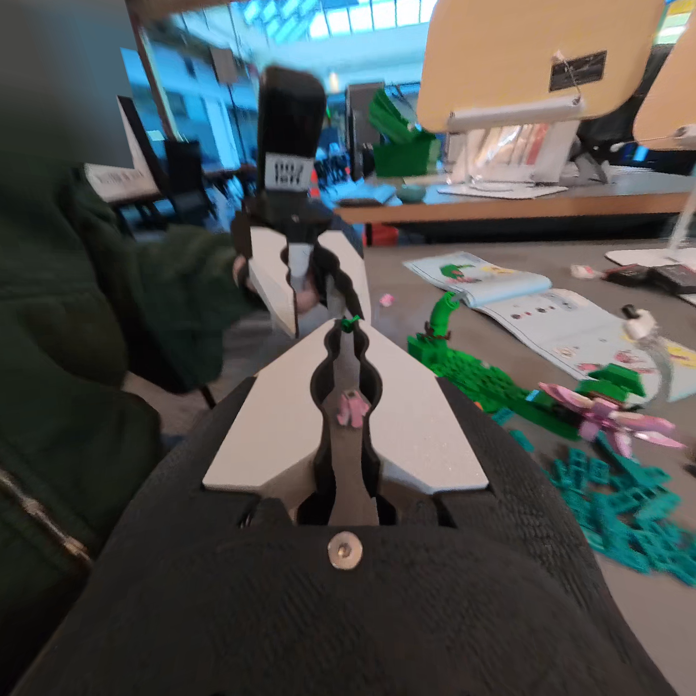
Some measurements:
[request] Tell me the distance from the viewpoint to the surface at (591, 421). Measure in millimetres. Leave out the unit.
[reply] 177
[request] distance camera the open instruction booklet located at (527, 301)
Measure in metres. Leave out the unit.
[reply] 0.360
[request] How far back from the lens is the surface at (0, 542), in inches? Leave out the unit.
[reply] 6.7
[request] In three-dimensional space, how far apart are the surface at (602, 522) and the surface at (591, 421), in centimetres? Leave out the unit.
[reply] 5.5
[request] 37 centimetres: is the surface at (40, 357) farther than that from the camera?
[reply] no
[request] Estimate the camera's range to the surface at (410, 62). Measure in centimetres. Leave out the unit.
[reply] 497.6
